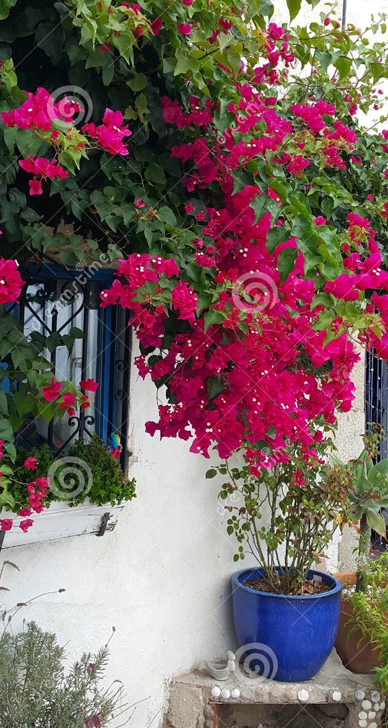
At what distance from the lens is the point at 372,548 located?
4.96 m

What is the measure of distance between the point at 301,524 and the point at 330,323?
1.86 metres

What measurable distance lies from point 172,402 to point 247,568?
1.70m

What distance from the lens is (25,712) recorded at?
216 cm

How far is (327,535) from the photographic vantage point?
340cm

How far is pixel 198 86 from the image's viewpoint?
168 centimetres

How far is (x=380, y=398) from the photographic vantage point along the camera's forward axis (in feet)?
16.2

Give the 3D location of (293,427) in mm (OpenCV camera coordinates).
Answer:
(252, 163, 1939)

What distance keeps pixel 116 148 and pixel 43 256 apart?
664 millimetres

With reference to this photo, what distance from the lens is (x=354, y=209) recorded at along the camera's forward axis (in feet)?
10.1

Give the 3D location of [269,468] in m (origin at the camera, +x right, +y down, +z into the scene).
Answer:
(0.35, 0.48, 3.51)

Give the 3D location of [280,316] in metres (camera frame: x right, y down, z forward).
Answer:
(0.21, -0.11, 1.88)

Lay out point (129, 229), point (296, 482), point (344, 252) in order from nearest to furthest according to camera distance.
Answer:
point (129, 229)
point (344, 252)
point (296, 482)

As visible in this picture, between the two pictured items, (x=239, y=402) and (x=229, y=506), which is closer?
(x=239, y=402)

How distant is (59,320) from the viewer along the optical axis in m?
2.62

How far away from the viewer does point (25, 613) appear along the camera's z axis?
2513 mm

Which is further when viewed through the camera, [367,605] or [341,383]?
[367,605]

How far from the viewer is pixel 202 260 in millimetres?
1804

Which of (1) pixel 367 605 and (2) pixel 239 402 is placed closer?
(2) pixel 239 402

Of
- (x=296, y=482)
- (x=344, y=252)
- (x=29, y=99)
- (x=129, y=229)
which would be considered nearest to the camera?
(x=29, y=99)

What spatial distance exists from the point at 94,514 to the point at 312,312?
112 centimetres

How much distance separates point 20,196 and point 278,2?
8.89 ft

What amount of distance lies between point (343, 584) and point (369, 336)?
239cm
